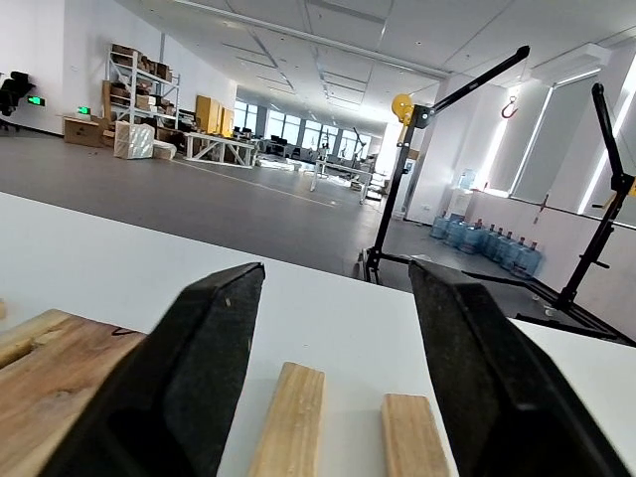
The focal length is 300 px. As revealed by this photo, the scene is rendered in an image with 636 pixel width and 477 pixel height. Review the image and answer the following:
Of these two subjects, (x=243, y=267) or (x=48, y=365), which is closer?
(x=243, y=267)

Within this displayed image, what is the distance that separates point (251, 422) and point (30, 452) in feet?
0.379

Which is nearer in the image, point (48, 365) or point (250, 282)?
point (250, 282)

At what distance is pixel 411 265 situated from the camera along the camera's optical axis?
10.1cm

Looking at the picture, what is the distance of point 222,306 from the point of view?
7.1 centimetres

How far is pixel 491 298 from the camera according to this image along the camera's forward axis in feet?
0.226

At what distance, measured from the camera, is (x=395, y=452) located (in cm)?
19.7

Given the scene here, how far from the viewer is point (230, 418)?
0.075 m

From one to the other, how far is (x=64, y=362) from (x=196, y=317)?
0.654 feet

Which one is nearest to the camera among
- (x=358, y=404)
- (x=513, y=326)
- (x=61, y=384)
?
(x=513, y=326)

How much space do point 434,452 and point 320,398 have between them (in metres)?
0.084

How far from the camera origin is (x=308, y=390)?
22.5 cm

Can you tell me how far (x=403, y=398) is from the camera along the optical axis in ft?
0.802

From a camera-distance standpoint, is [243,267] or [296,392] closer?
[243,267]

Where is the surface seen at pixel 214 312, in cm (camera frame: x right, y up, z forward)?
(-2.5, -1.3, 6.7)

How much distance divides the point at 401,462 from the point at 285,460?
0.074 m

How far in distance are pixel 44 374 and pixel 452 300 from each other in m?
0.237

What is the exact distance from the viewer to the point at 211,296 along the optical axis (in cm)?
6.8

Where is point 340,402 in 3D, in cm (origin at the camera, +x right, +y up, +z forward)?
(1.2, -12.0, 24.3)

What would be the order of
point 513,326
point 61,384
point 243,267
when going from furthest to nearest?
point 61,384, point 243,267, point 513,326

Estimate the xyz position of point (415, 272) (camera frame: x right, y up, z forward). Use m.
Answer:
(0.029, -0.006, 0.096)

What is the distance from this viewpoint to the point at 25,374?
17.7 centimetres
